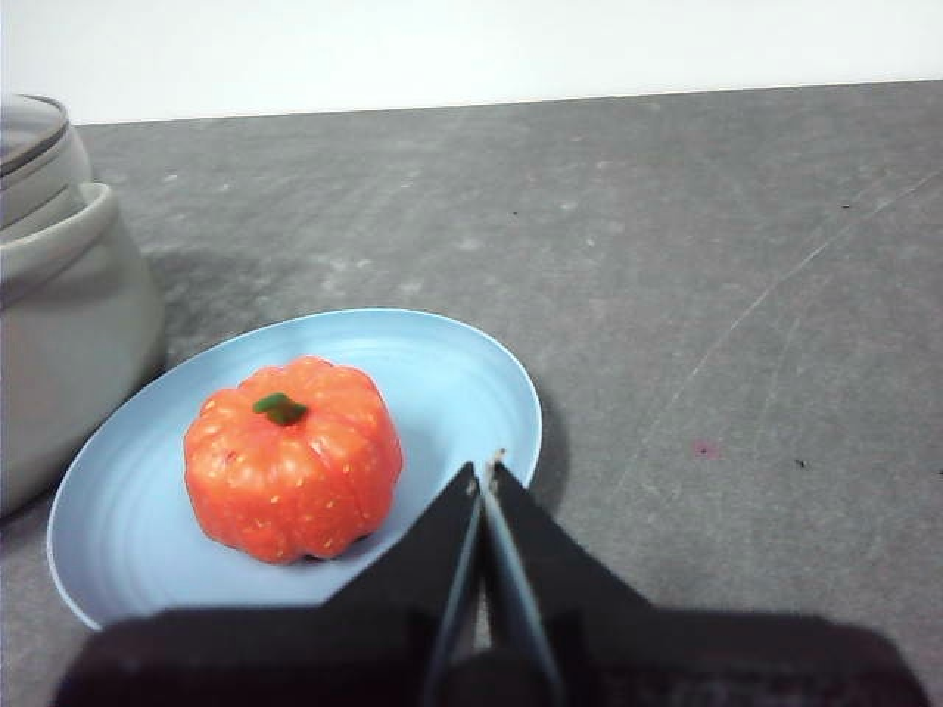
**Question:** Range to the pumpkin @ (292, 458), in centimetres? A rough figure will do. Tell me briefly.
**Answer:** About 23 cm from the camera.

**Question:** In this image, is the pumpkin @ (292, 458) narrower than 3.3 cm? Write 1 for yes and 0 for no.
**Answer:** 0

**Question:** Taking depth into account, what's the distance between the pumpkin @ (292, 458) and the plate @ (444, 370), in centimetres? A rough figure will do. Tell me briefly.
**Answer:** About 12 cm.

